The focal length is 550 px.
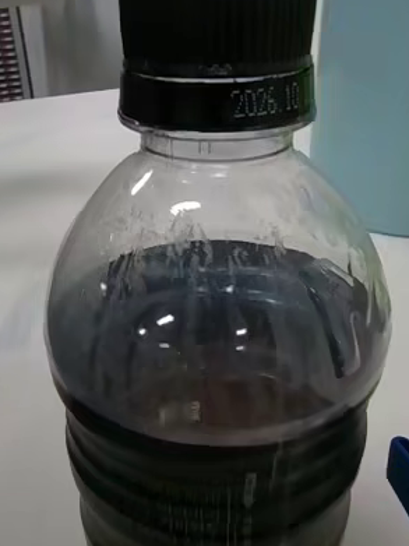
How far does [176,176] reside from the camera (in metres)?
0.09

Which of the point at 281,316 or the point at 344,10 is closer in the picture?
the point at 281,316

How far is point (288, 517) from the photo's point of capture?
9.9 centimetres

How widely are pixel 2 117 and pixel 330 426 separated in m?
0.70

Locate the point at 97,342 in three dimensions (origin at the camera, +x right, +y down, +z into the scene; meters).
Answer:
(-0.017, 0.011, 0.088)

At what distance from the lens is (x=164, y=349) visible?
0.09 metres

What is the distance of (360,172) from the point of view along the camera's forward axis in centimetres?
40.6

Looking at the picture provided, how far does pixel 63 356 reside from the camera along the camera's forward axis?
0.307 ft

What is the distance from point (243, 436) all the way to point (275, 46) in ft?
0.19

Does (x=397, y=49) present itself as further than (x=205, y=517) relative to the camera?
Yes

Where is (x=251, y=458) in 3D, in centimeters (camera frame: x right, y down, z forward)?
(0.8, 3.0, 8.8)

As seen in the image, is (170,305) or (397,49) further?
(397,49)

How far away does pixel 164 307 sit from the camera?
0.09 meters

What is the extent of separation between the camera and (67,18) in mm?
2080

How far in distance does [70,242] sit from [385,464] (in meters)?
0.18

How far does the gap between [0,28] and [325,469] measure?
9.790 ft

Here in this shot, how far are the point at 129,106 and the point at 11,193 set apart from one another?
1.414 feet

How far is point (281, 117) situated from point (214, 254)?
23 millimetres

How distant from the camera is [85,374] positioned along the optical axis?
8.9 centimetres

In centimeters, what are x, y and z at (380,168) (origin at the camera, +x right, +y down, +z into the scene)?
(12.4, -7.3, 39.6)

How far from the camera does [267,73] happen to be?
0.261 ft
